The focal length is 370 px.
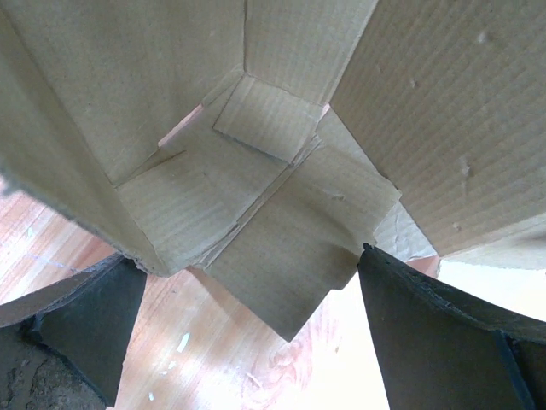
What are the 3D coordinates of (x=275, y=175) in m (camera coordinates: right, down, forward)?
(0.001, -0.013, 0.170)

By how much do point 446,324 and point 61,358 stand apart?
8.7 centimetres

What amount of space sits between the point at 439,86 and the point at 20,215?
6.71 inches

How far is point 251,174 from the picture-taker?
16.8 cm

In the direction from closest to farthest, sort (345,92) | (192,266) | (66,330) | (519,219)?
(66,330) → (519,219) → (345,92) → (192,266)

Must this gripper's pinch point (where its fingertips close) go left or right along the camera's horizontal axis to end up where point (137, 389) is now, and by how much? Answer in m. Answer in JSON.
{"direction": "left", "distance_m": 0.052}

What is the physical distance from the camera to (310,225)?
0.164 metres

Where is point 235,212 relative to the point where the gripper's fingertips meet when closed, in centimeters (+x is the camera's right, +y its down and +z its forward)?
(-0.9, -1.6, 1.4)

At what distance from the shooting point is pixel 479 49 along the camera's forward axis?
101mm

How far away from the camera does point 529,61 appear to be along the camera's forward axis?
9.4cm

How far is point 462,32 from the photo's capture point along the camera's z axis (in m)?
0.102

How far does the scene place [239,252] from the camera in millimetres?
159

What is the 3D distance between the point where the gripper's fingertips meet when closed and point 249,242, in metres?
0.012

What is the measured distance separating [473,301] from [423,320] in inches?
0.50

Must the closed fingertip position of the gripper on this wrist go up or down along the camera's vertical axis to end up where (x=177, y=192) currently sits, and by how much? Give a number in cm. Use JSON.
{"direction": "up", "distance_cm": 2.4}

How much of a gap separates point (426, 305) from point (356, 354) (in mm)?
111

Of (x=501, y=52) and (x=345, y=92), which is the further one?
(x=345, y=92)

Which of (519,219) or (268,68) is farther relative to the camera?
(268,68)

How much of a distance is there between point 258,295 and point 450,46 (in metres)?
0.111

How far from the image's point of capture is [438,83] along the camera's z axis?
0.115 m

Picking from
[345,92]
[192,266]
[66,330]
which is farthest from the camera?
[192,266]

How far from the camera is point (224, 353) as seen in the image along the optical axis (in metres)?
0.172

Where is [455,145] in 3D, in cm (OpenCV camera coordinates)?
(6.0, -1.9, 12.4)

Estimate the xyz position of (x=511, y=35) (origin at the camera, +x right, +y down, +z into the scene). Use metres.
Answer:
(0.059, -0.042, 0.093)

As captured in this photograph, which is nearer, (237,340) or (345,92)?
(345,92)

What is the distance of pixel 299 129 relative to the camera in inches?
6.79

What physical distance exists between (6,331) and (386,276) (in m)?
0.102
